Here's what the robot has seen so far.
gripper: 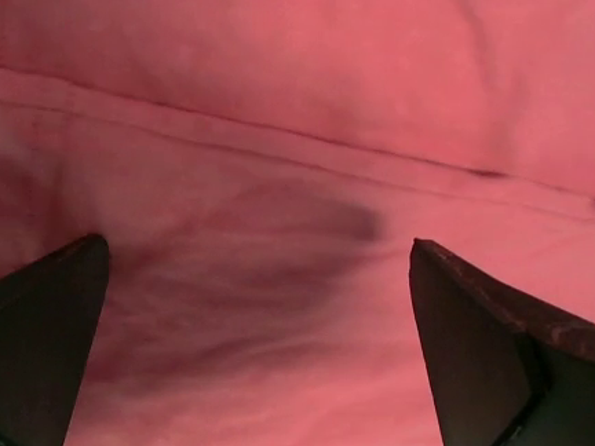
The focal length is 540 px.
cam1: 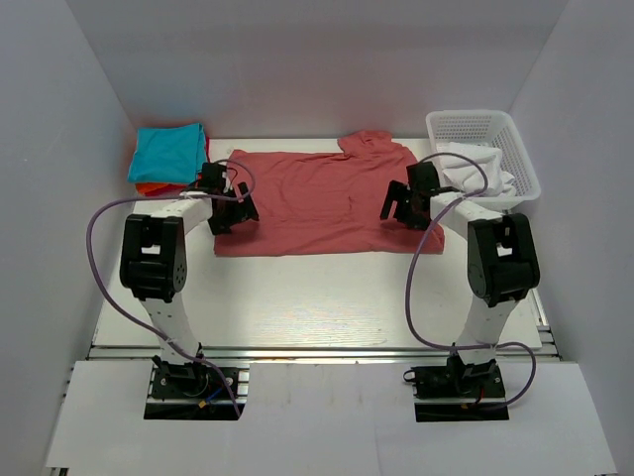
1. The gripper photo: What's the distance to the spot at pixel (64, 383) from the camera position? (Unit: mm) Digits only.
121
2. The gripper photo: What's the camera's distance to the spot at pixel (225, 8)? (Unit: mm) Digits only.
130
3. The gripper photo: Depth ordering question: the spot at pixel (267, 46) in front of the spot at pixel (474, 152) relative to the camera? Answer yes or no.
Yes
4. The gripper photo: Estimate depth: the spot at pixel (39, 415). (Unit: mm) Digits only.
109
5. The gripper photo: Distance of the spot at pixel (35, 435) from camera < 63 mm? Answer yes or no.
No
